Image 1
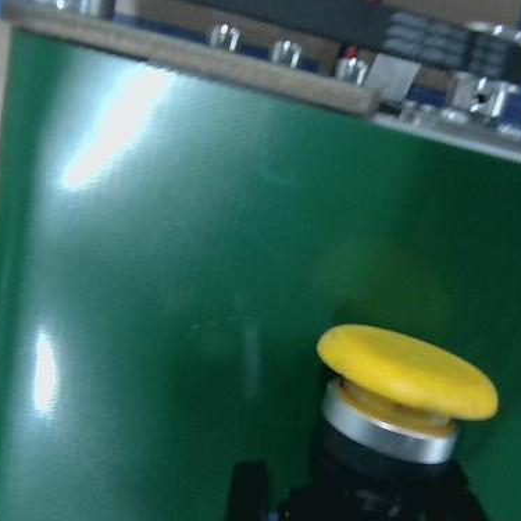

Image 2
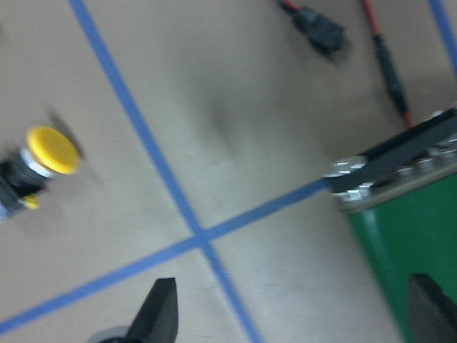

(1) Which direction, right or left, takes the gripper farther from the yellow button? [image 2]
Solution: right
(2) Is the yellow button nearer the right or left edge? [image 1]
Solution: right
